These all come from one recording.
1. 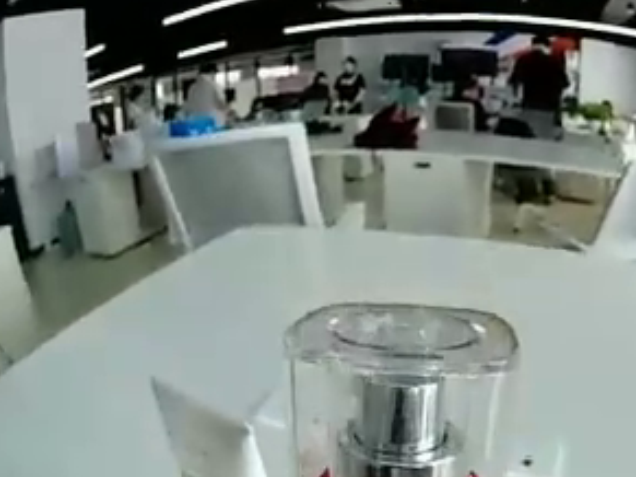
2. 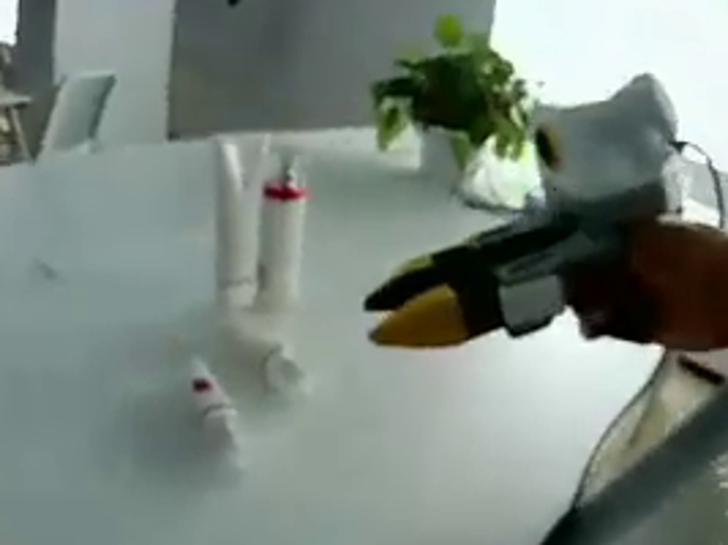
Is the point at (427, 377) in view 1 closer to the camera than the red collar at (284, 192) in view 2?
yes
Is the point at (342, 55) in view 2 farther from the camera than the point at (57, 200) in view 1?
no
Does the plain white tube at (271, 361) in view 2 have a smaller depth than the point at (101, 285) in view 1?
yes
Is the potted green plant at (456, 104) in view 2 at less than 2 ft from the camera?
no
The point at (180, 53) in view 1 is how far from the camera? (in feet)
19.0
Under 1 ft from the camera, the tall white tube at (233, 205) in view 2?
no
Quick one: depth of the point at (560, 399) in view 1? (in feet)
1.3
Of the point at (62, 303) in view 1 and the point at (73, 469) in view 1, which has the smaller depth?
point at (73, 469) in view 1
